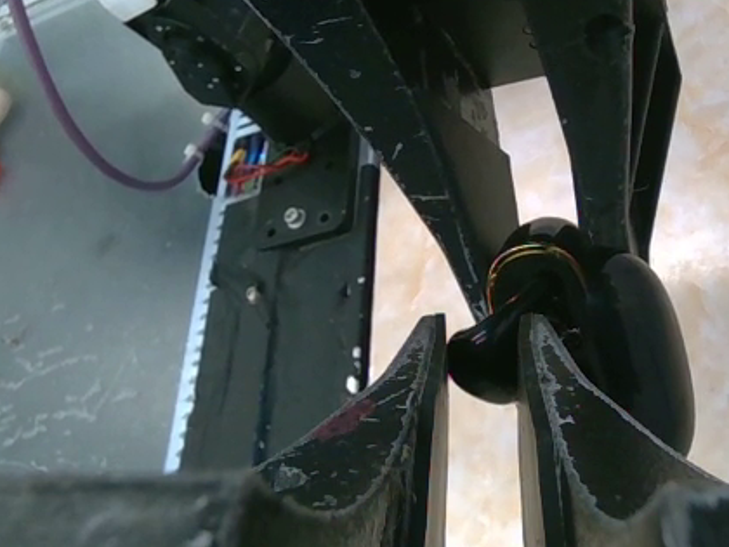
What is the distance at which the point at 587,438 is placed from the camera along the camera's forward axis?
84 millimetres

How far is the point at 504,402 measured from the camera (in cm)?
14.6

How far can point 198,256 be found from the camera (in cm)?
53.3

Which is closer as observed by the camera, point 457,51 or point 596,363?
point 596,363

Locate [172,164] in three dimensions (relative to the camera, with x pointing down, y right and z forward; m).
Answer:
(-0.083, -0.140, 0.596)

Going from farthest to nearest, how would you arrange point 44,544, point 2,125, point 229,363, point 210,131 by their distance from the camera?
point 2,125
point 210,131
point 229,363
point 44,544

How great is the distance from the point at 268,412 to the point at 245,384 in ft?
0.082

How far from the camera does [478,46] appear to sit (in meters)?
0.176

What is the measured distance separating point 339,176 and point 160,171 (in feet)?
0.591

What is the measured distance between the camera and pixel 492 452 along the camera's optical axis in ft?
1.180

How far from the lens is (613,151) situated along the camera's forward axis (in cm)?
14.0

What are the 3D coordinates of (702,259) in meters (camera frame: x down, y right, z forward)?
(-0.006, 0.160, 0.336)

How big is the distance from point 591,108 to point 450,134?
1.28 inches

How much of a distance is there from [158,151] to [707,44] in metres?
0.415

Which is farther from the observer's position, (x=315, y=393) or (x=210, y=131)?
(x=210, y=131)

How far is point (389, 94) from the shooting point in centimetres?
14.7

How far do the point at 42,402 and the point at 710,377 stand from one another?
0.439 metres

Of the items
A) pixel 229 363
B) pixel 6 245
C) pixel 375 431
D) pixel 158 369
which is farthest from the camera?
pixel 6 245

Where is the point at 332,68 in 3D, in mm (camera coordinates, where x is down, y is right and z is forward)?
(-39, -6, 146)

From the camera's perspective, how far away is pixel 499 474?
13.88 inches

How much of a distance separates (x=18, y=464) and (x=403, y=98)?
1.577ft

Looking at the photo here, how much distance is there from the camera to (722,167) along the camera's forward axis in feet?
1.141

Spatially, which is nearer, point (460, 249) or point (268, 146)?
point (460, 249)
